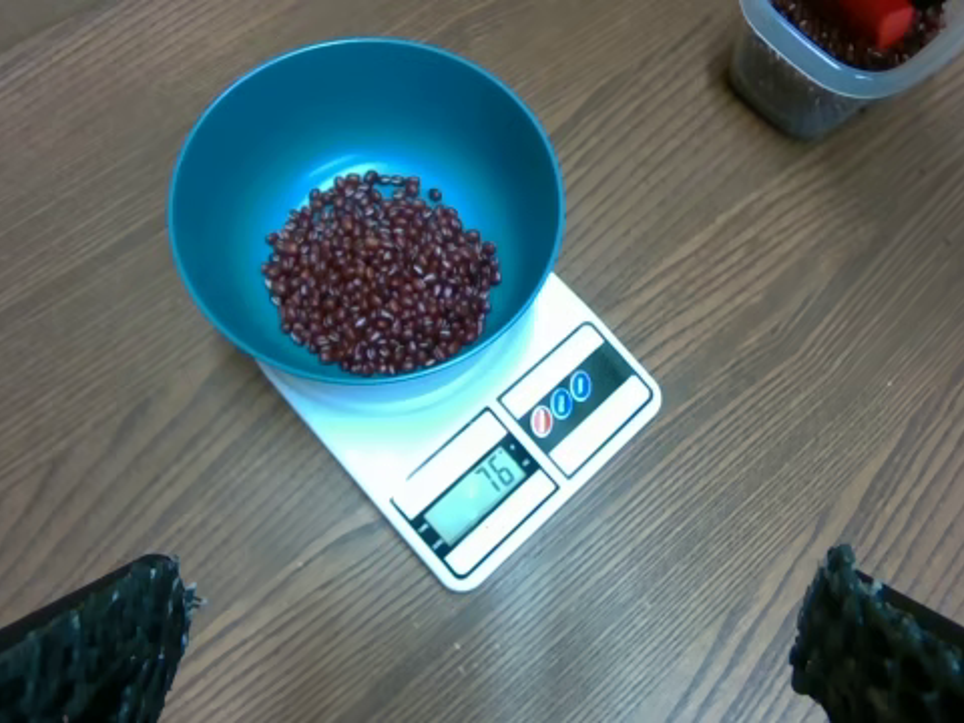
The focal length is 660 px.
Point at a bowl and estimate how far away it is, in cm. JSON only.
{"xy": [378, 272], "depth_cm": 32.4}
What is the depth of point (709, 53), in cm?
45.1
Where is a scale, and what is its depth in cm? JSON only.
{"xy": [364, 430], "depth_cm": 32.4}
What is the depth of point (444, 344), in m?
0.318
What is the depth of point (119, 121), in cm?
39.6
